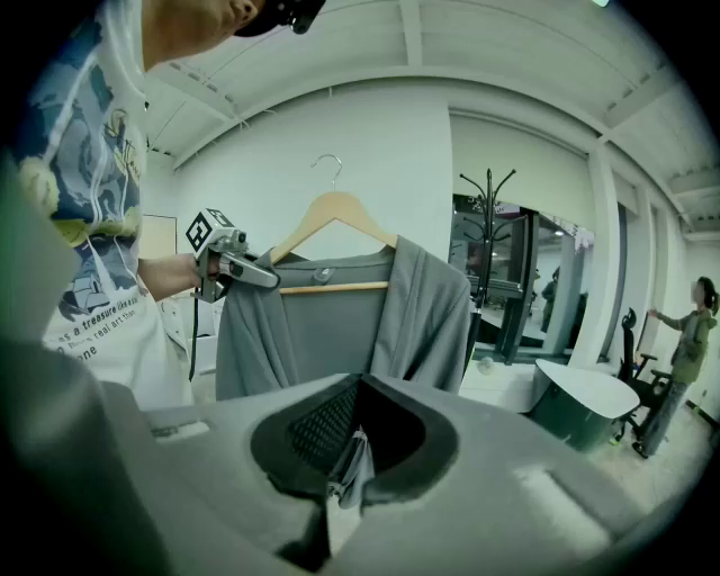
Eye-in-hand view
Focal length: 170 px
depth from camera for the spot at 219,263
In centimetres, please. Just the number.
23.1

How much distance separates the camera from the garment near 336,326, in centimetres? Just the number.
26.9

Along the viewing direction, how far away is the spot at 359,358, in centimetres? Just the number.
26.4

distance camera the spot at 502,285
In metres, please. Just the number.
1.149

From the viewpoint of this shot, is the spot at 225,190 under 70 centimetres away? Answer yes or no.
No

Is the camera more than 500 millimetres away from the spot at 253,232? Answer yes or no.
Yes

